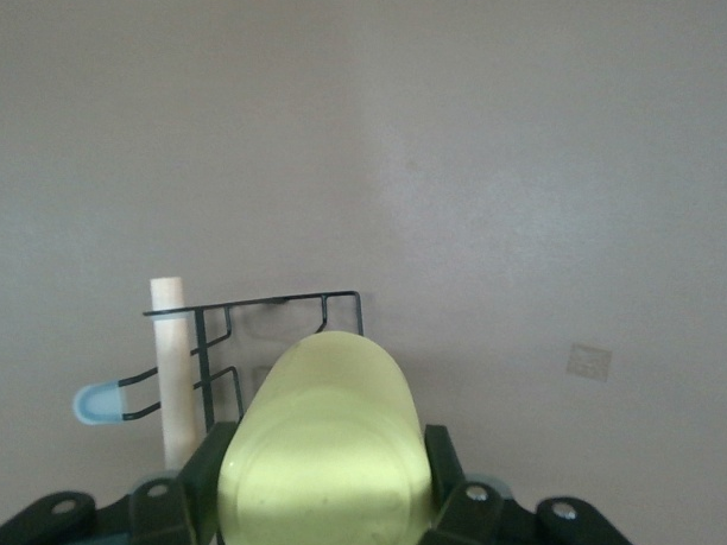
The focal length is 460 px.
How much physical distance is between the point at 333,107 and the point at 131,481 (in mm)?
347

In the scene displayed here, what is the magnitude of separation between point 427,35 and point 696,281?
276 mm

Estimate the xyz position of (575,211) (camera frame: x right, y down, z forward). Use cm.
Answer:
(16.0, -4.6, 34.5)

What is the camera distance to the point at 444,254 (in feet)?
1.163

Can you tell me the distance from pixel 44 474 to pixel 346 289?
0.300 meters

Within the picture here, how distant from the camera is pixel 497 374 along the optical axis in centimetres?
34.7

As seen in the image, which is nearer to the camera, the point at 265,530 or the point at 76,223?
the point at 265,530

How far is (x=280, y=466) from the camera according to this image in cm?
12.2

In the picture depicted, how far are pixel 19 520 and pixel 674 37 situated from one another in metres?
0.454

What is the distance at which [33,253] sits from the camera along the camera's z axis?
0.390 m

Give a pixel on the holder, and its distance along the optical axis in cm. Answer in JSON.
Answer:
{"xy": [202, 360], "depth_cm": 36.5}

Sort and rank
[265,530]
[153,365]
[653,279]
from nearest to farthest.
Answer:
[265,530] → [653,279] → [153,365]

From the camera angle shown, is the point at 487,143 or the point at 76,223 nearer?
the point at 487,143

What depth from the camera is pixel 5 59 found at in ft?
1.310

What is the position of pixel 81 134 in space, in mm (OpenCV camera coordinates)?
(-240, -117, 389)

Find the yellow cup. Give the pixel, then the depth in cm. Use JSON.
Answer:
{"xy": [327, 456], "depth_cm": 12.2}

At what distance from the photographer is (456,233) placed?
354 millimetres

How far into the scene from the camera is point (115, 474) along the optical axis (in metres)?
0.375

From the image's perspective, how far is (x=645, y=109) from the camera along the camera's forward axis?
0.342 metres
